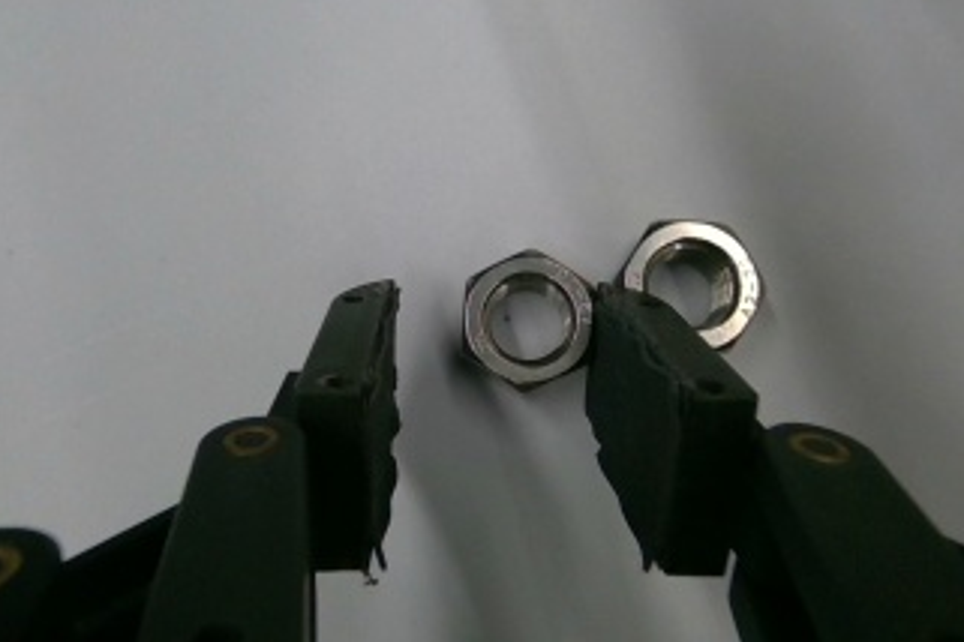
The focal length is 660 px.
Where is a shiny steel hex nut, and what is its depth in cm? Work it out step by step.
Location: (530, 274)
Opposite edges: (527, 253), (527, 388)
Size in the image = 388 - 253 = 135 px
Physical size ≈ 2.3 cm
Distance from the camera = focal length * physical size / size in the image = 660 * 2.3 / 135 = 11.2 cm
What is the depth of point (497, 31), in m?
0.13
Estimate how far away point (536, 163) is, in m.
0.12
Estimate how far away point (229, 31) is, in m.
0.14
